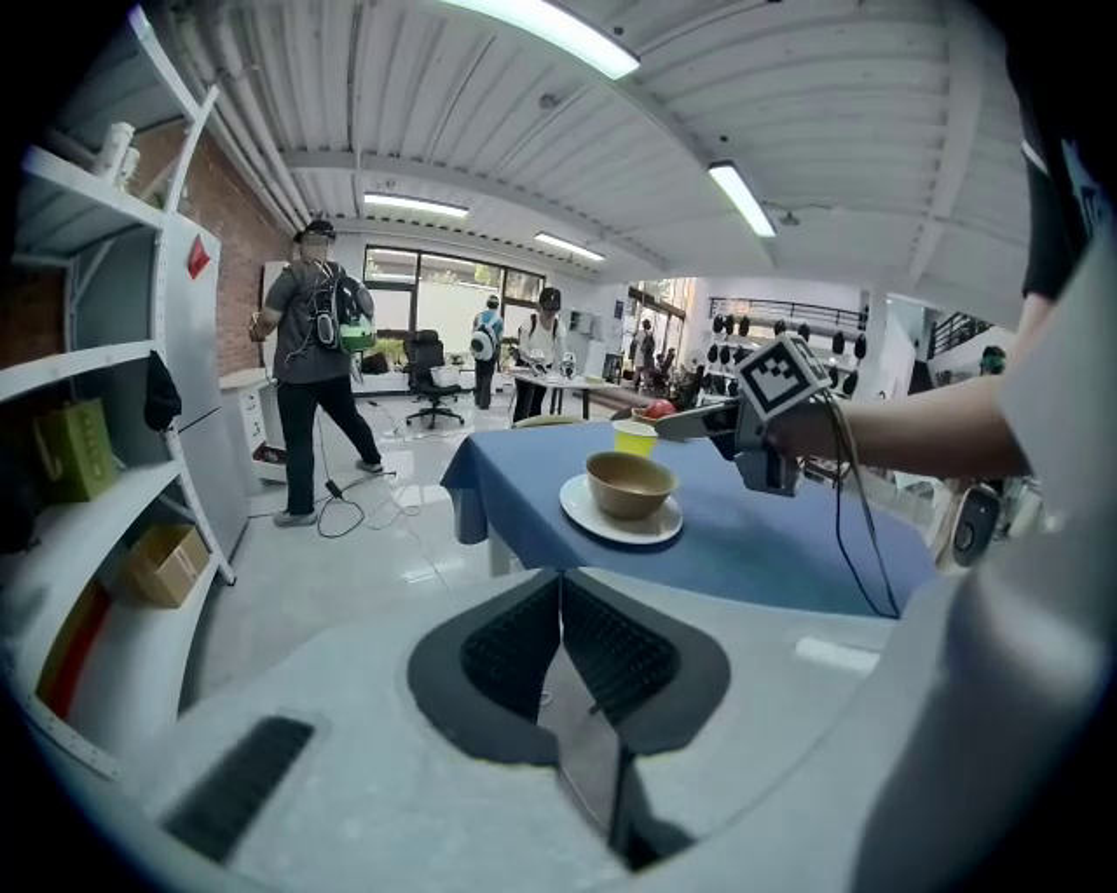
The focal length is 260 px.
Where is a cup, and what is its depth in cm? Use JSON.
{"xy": [634, 438], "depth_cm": 40.1}
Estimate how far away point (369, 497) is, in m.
1.493
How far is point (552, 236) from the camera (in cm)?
312.6
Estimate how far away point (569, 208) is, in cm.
284.9
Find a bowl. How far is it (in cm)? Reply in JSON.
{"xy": [646, 485], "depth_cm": 33.9}
